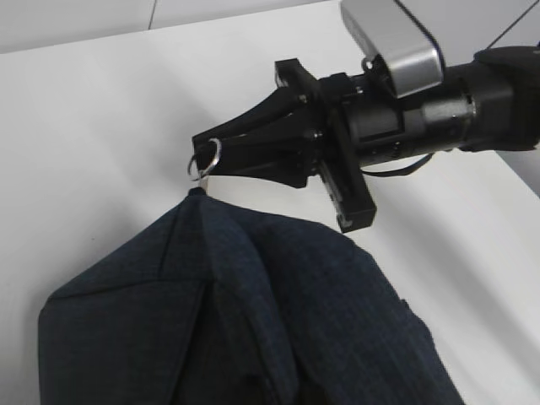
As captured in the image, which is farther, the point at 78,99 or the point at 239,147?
the point at 78,99

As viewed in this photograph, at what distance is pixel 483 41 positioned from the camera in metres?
0.662

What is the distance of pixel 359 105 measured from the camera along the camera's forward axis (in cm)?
26.8

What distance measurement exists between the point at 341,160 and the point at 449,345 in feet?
0.900

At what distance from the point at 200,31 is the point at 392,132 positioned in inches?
13.06

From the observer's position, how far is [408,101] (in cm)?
27.1

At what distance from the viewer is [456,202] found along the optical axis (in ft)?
1.787

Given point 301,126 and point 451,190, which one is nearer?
point 301,126

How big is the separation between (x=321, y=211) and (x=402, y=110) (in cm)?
19.7

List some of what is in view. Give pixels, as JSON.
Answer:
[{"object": "bag", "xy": [252, 321]}]

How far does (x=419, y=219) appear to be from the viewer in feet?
1.636

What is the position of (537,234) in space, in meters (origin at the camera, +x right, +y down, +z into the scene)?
(0.373, 0.063, 0.585)

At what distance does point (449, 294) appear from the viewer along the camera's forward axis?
0.456 metres

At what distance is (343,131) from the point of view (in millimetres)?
261

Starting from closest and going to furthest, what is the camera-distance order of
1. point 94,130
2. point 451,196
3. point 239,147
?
point 239,147 → point 94,130 → point 451,196

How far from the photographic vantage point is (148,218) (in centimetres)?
36.2

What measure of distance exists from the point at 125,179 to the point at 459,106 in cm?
27.6

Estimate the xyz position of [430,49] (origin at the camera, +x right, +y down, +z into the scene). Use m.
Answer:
(0.092, -0.080, 0.239)
